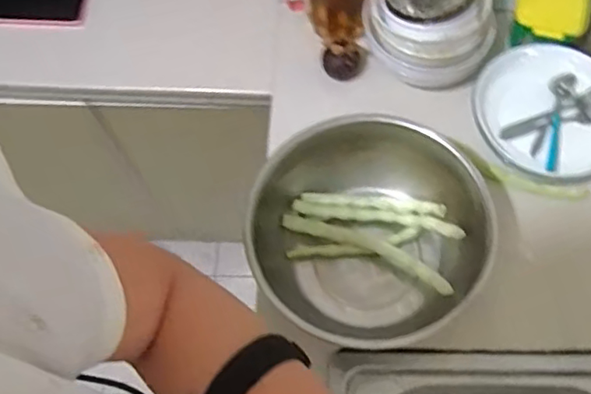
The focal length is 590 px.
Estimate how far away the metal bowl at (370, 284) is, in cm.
70.5
